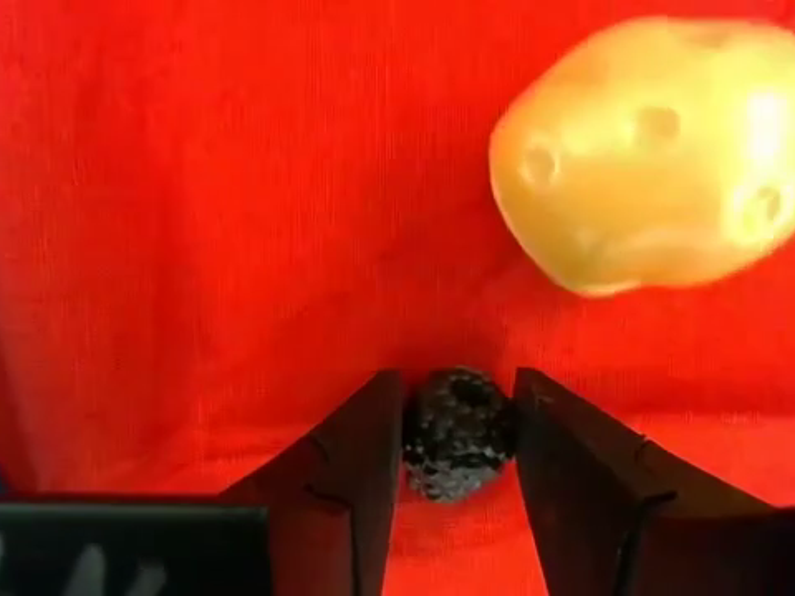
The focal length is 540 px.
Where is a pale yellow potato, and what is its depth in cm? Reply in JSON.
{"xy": [669, 146], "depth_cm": 8.0}
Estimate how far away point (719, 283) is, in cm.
11.3
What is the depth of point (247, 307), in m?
0.111
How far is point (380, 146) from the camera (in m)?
0.108
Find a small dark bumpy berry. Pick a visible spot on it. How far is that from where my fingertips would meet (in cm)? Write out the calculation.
Where the fingertips would meet: pixel (457, 398), depth ~ 11.0 cm
Small dark bumpy berry: pixel (459, 421), depth ~ 9.8 cm
Ahead = object depth - fingertip depth = 9.8 - 11.0 = -1.2 cm
Right of the fingertips ~ -0.1 cm
Down from the fingertips ~ 0.2 cm
Total distance = sqrt(ahead**2 + right**2 + down**2) = sqrt((-1.2)**2 + (-0.1)**2 + 0.2**2) = 1.2 cm
